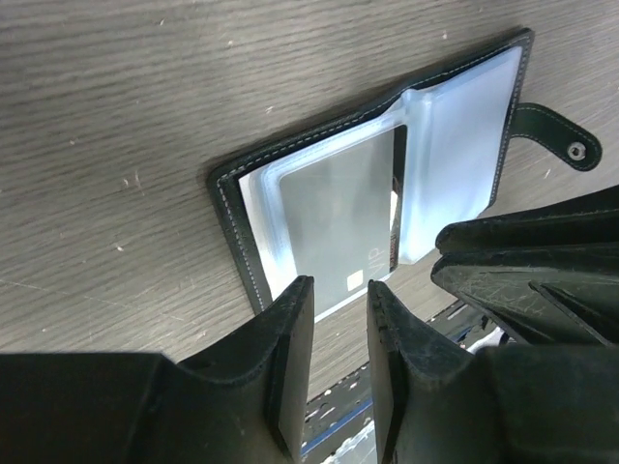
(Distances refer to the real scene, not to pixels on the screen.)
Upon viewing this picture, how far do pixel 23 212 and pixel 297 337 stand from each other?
0.074 metres

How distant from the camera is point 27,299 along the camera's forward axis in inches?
4.78

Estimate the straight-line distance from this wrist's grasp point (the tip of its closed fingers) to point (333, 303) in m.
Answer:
0.050

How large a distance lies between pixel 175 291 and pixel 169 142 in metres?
0.057

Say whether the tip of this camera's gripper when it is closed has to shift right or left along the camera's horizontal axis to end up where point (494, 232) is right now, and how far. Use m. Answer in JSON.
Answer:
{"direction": "right", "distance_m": 0.063}

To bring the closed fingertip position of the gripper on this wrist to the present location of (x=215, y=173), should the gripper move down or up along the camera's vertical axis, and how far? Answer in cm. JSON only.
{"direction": "up", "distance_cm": 3.7}

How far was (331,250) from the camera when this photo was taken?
0.173 meters

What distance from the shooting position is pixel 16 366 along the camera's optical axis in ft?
0.116

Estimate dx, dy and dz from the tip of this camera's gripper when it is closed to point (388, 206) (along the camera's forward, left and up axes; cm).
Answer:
(2.9, -2.4, 3.0)

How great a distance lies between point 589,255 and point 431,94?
0.262ft

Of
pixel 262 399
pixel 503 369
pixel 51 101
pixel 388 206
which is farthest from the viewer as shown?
pixel 388 206

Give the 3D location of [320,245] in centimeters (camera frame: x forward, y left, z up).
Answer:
(16.8, -0.5, -0.5)

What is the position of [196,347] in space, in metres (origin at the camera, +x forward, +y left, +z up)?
(0.175, 0.046, -0.047)

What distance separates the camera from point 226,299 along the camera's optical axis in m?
0.169

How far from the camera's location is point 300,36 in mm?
122

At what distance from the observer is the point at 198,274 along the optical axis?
0.152m

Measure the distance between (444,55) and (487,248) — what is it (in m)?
0.079

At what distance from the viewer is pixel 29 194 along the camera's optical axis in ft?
0.349

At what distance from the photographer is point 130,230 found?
12.7 centimetres

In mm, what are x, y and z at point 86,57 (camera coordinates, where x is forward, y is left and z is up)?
(97, 49, 39)

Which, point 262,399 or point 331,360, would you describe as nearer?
point 262,399

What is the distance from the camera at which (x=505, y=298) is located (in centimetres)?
15.0

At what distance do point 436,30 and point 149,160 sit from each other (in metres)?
0.111

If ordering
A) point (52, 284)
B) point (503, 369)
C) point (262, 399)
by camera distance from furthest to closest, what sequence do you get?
point (52, 284)
point (262, 399)
point (503, 369)

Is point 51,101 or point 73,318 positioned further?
point 73,318

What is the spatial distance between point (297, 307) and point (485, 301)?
84 mm

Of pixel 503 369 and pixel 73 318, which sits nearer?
pixel 503 369
